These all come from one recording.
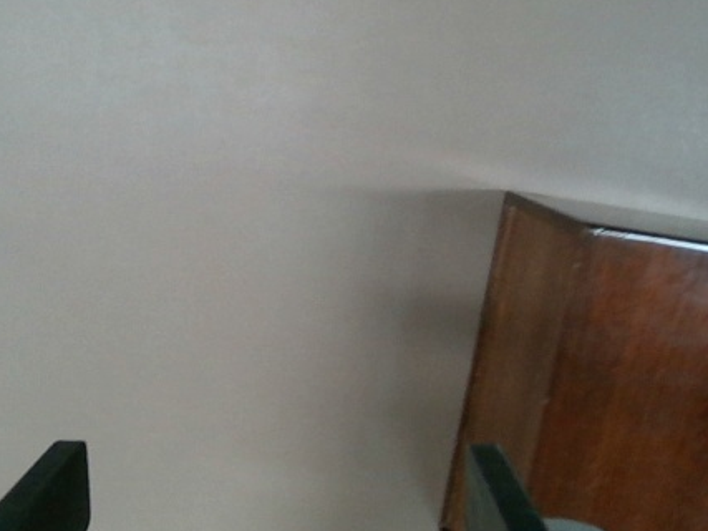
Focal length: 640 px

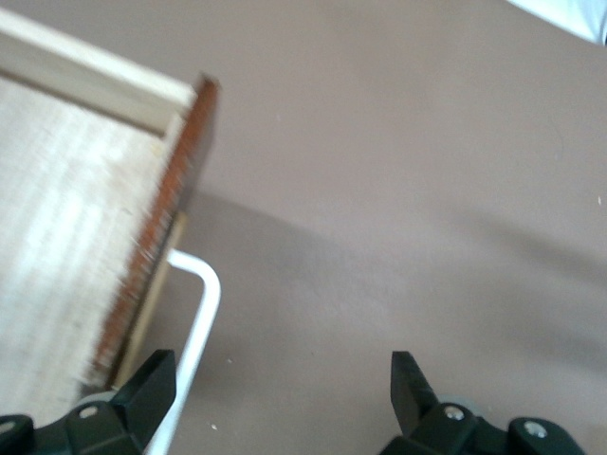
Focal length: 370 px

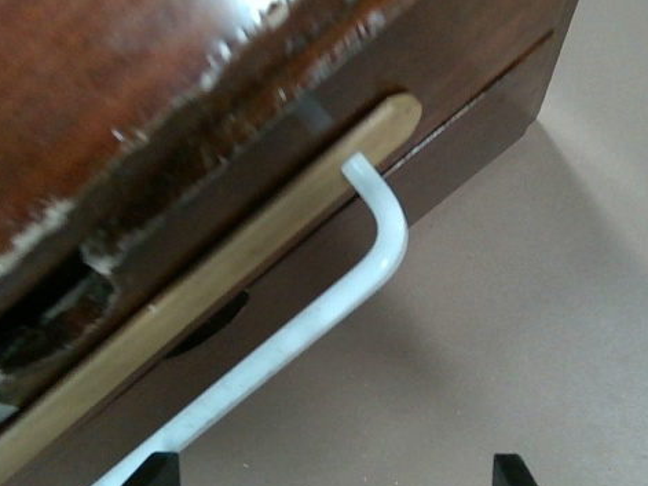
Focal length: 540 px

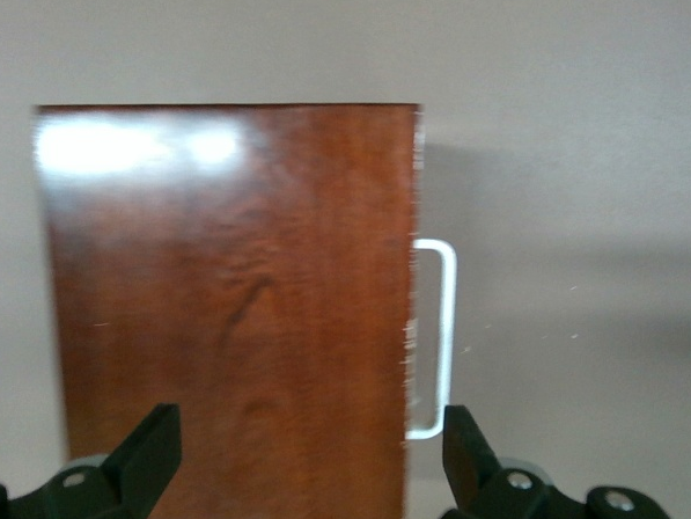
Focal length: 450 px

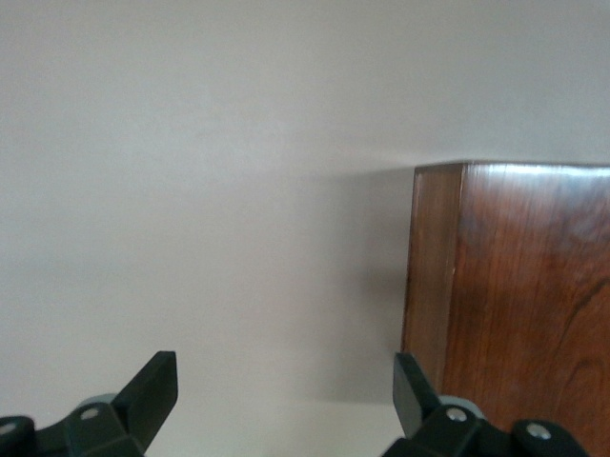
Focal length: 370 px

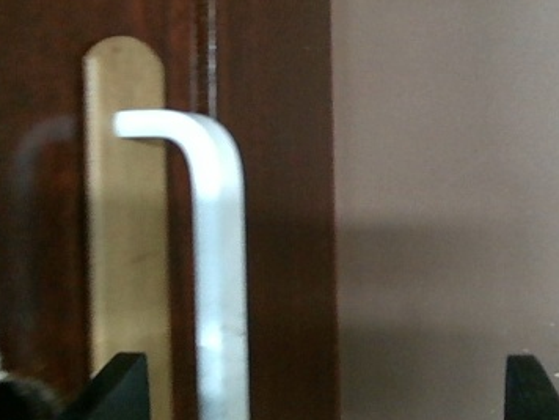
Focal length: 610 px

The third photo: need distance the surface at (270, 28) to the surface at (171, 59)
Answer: 1.8 centimeters
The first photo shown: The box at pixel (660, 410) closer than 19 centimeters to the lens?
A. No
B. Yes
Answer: A
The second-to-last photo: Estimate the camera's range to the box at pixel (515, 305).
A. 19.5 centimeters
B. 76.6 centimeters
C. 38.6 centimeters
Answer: C
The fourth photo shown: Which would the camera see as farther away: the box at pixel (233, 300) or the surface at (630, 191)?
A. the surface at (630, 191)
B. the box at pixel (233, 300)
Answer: A
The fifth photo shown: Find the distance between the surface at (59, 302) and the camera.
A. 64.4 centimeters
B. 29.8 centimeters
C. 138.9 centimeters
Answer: A
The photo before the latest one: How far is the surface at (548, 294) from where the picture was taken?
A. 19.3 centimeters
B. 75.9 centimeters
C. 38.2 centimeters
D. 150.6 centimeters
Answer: C
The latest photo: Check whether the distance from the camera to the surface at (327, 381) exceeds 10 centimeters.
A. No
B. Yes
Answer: B
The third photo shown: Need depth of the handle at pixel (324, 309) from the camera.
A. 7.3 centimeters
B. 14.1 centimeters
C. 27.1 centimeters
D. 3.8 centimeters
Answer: B
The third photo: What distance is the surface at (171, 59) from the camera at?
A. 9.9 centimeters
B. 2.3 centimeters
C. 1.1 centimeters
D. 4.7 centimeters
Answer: A
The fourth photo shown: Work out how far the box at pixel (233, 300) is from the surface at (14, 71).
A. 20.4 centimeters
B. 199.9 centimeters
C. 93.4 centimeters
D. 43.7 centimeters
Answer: D
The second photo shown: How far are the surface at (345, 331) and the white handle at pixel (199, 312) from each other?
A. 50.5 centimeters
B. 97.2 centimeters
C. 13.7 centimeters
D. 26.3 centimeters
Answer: C
